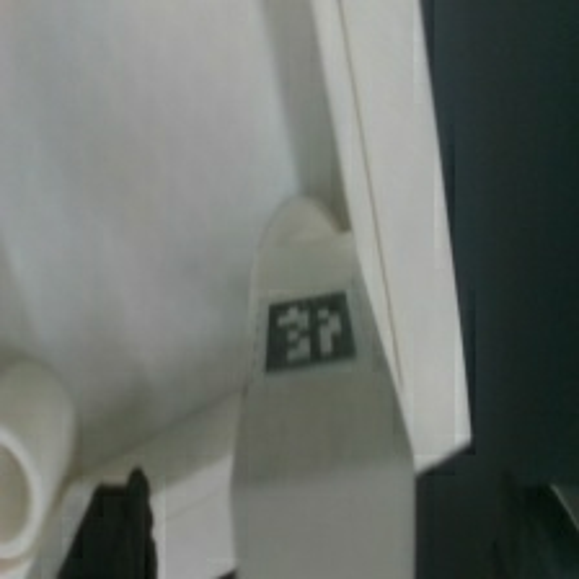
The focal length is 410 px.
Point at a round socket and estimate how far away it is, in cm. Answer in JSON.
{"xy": [21, 479], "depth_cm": 15.4}
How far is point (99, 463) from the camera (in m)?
0.17
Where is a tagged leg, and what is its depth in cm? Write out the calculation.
Location: (314, 363)
Opposite edges: (246, 389), (394, 389)
Size in pixels = 394 - 246 = 148 px
Real size: about 2.9 cm
Distance from the camera = focal length * real size / size in pixels = 410 * 2.9 / 148 = 8.0 cm
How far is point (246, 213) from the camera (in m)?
0.15
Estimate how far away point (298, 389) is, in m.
0.08
